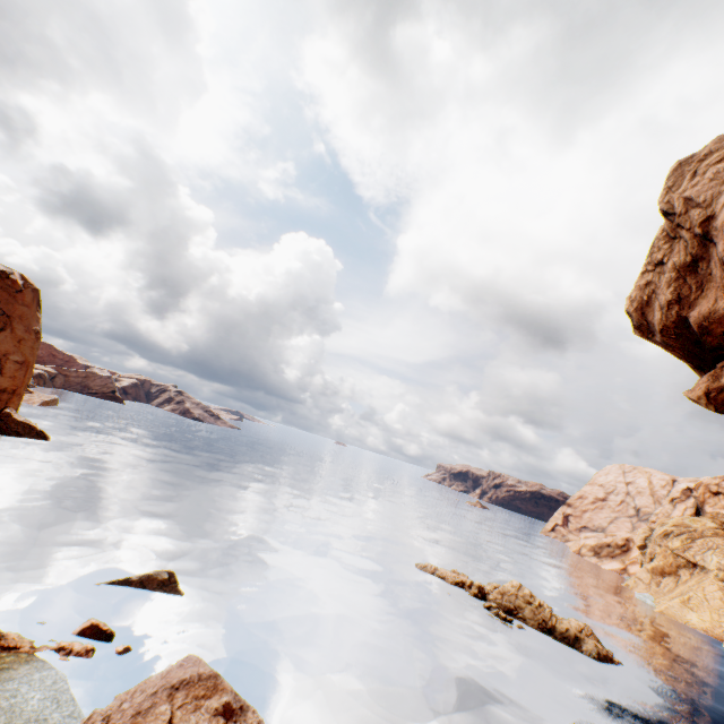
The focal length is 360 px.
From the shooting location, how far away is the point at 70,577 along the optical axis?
1867cm

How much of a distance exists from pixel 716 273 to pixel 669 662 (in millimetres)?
36382

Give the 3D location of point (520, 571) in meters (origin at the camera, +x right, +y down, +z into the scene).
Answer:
(22.27, 29.40, 50.72)

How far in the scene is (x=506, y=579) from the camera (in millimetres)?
44000

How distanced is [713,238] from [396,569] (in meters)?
34.7

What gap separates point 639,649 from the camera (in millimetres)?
33594

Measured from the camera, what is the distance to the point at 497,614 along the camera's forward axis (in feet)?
102

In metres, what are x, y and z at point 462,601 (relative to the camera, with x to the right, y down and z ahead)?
(8.91, 21.29, 32.22)

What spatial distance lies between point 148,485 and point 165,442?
3305 centimetres

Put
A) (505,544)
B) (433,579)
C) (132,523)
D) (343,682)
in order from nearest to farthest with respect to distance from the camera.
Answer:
(343,682) → (132,523) → (433,579) → (505,544)

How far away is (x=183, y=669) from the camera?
39.7 feet

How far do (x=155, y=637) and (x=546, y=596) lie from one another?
42721 mm

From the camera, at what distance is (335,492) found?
70062mm

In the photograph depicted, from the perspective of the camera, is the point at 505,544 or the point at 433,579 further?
the point at 505,544

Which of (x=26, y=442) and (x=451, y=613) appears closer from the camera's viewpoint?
(x=451, y=613)

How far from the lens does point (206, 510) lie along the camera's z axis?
118ft

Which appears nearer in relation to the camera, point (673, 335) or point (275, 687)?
point (275, 687)

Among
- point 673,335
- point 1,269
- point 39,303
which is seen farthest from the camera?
point 39,303

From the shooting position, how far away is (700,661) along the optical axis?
117 feet

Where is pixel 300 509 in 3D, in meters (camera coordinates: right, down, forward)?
(-8.19, 19.60, 48.06)

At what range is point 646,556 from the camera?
6644 centimetres

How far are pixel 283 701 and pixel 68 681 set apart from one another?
7.85 meters

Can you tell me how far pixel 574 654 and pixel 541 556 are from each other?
153 feet
